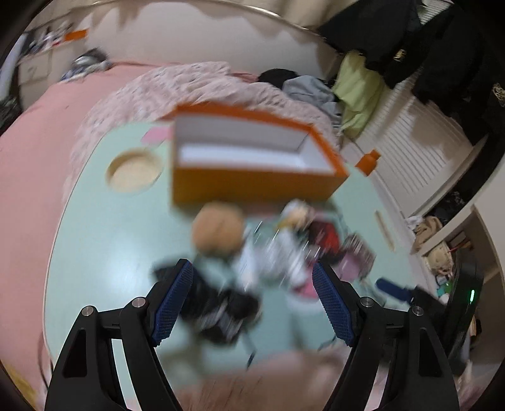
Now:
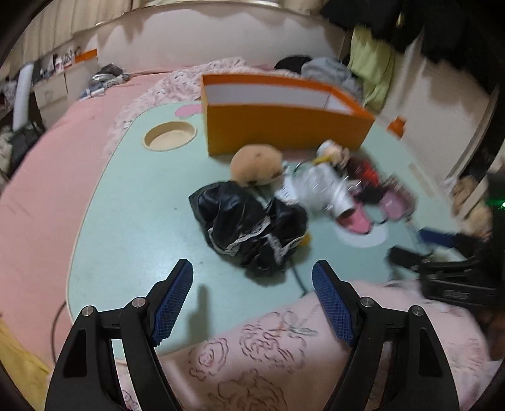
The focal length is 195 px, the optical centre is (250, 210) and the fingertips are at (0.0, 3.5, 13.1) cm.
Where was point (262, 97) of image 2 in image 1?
[236, 132]
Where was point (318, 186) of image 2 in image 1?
[277, 258]
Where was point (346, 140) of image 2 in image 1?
[315, 193]
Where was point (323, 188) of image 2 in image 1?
[281, 259]
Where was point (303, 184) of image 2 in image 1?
[262, 258]
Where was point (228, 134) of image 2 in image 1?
[193, 188]
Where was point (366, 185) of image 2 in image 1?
[325, 252]
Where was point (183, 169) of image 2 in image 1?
[145, 221]
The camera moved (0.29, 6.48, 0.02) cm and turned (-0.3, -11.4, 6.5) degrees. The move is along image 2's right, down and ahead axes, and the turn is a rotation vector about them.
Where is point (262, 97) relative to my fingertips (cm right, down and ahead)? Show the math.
Match in image 1: (236, 132)
Lens distortion: too large to triangulate
Depth ~ 28.3 cm
Right of the camera ~ 1.9 cm
Down from the camera ~ -18.6 cm
From the fingertips = (right, down, depth) - fingertips = (1.9, -18.6, 28.3) - (0.0, 3.5, 13.1) = (1.9, -22.1, 15.2) cm
If I closed now, would that point be between the fingertips? no
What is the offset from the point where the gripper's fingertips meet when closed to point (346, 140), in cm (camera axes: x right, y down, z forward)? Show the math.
Match in image 1: (315, 193)
Lens distortion: too large to triangulate
Depth ~ 23.7 cm
Right of the camera ~ 13.5 cm
Down from the camera ~ -9.7 cm
From the fingertips = (right, down, depth) - fingertips = (13.5, -9.7, 23.7) - (0.0, 3.5, 13.1) = (13.5, -13.2, 10.6) cm
If I closed now, would that point be between the fingertips? no
